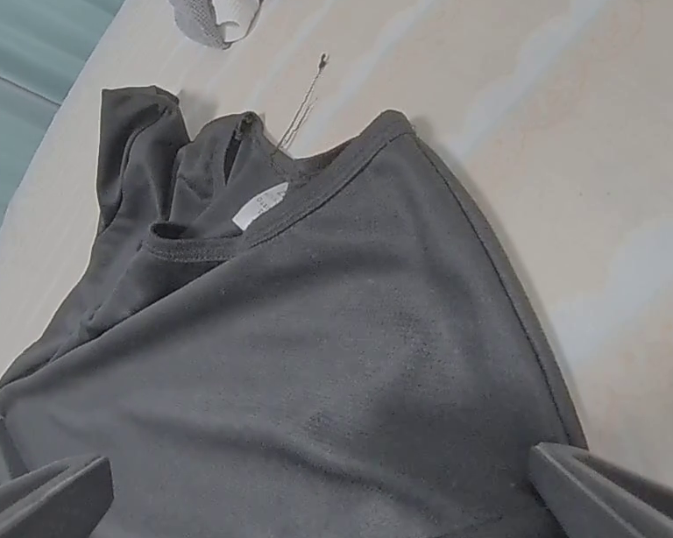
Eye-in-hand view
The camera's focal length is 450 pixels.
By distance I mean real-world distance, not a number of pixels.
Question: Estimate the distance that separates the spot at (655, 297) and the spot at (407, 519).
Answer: 86 millimeters

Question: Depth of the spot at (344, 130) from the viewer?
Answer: 202 millimeters

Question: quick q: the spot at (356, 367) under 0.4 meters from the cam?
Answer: Yes

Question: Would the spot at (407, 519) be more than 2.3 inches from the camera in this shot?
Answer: Yes

